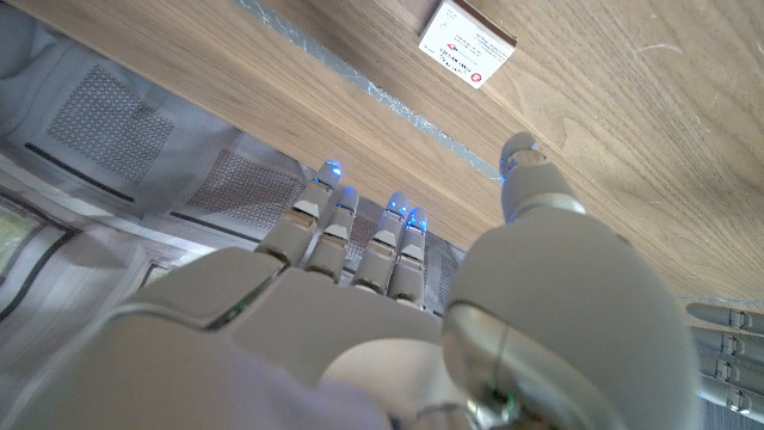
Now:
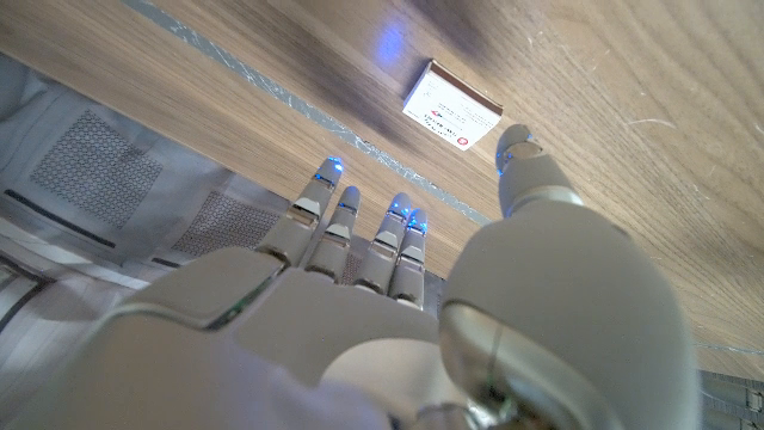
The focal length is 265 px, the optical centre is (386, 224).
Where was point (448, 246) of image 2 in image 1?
[454, 203]
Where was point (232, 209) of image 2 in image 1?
[243, 168]
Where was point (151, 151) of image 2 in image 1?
[161, 108]
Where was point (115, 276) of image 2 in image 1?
[136, 228]
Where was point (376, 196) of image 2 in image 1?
[386, 150]
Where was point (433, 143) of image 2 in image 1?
[446, 85]
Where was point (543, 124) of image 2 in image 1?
[555, 57]
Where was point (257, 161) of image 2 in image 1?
[267, 117]
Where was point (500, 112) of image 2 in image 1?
[514, 44]
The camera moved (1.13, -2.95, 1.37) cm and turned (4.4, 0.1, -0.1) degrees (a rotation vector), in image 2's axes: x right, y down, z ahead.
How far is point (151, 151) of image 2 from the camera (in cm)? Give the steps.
Same point in image 1: (161, 108)
Lens distortion: small, but non-square pixels can throw off triangulation
Estimated depth ≈ 39.3 cm
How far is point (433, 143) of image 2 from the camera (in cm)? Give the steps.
Same point in image 1: (446, 85)
Lens distortion: small, but non-square pixels can throw off triangulation
Estimated depth ≈ 21.8 cm
